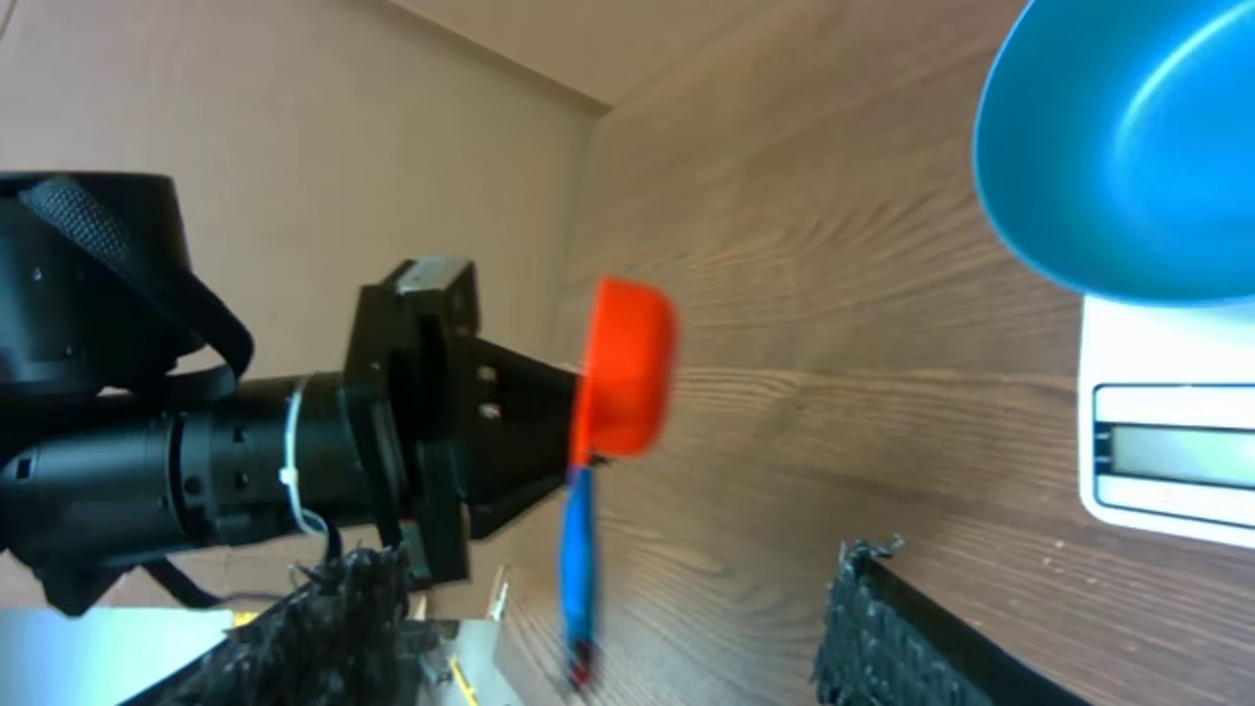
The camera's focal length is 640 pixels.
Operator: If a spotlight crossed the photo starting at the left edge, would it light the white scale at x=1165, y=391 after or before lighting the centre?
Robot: After
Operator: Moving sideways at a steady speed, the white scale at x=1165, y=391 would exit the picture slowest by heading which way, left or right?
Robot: Left
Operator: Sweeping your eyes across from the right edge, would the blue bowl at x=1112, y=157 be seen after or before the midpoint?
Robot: Before
